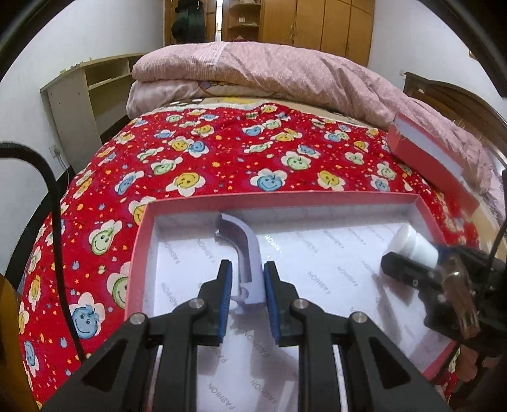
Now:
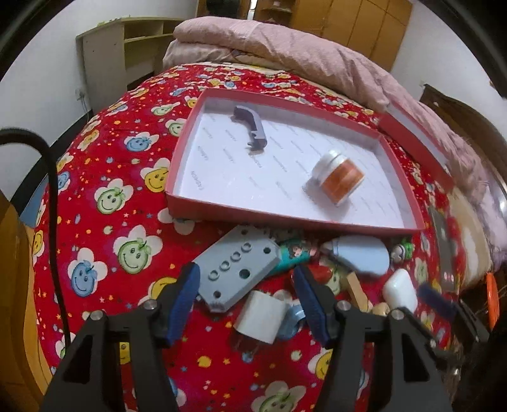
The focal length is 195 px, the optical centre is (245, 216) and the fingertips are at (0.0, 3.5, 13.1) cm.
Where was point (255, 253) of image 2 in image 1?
out of view
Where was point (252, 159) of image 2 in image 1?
[248, 339]
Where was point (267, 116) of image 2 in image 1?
[264, 223]
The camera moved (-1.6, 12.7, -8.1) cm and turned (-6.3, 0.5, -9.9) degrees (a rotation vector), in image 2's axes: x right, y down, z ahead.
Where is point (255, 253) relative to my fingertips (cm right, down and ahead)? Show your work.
Match in image 1: out of view, so can't triangulate
Depth ≈ 13.2 cm
Right of the camera = (x − centre x) × depth / focal length = (255 − 245) × 13.2 / 195 = 0.7 cm
Down from the camera = (y − centre y) × depth / focal length = (253 − 216) × 13.2 / 195 = 2.5 cm
Offset = (right, down, depth) − fingertips = (0.7, 2.5, 13.2) − (0.0, 3.5, 13.1) = (0.7, -1.0, 0.1) cm
Between the fingers? yes
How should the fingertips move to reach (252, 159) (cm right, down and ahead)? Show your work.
Match in image 1: (248, 339)
Lens distortion: too large to triangulate
Depth ≈ 19.3 cm
Right of the camera ≈ 0.7 cm
Down from the camera ≈ -5.9 cm
Offset = (right, down, depth) − fingertips = (0.7, -5.9, 19.3) − (0.0, 3.5, 13.1) = (0.7, -9.4, 6.2) cm
Between the fingers? no
